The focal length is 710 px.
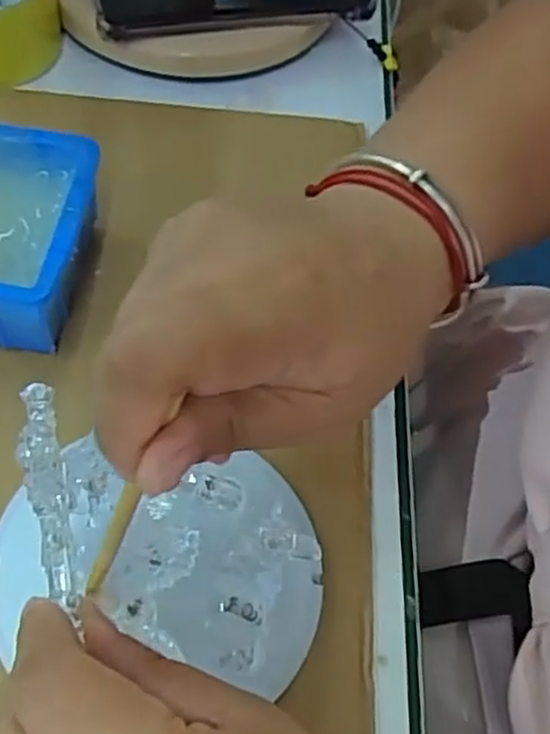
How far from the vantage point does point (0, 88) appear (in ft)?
1.379

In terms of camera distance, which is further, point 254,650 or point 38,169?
point 38,169

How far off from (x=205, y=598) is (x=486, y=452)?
180mm

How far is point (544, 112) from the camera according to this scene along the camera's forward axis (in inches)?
11.90

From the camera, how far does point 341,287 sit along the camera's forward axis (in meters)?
0.173

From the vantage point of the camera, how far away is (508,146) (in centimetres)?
30.5

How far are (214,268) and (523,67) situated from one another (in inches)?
7.31

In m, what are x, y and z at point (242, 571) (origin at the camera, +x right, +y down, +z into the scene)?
(-0.013, 0.079, 0.267)

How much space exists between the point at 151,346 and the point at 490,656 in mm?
236

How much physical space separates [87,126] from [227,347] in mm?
332

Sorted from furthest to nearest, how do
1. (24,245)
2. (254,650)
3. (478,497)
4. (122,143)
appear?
(122,143) → (478,497) → (24,245) → (254,650)

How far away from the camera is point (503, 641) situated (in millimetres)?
306

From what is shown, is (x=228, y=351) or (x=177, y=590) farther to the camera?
(x=177, y=590)

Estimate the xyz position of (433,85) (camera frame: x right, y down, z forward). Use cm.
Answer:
(5.8, -10.5, 28.8)

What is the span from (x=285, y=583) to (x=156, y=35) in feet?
1.060

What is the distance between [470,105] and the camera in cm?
29.4

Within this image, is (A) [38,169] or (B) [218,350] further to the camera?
(A) [38,169]

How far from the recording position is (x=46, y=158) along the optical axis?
0.335 metres

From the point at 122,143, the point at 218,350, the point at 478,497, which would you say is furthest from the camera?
the point at 122,143

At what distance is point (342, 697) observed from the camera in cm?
26.3

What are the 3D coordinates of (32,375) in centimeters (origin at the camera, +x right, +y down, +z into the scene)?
(-11.6, 0.4, 32.8)

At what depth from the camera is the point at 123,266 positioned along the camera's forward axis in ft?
1.211

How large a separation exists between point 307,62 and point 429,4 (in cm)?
50.3
